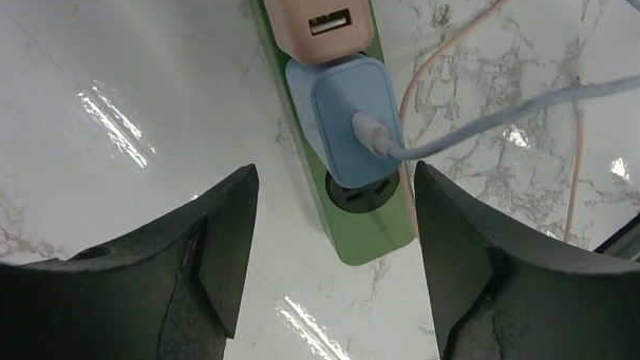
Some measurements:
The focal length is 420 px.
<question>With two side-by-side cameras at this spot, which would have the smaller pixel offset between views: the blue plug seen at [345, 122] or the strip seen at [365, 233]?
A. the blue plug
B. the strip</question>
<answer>B</answer>
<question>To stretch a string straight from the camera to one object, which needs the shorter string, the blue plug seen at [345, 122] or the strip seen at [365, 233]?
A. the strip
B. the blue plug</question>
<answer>B</answer>
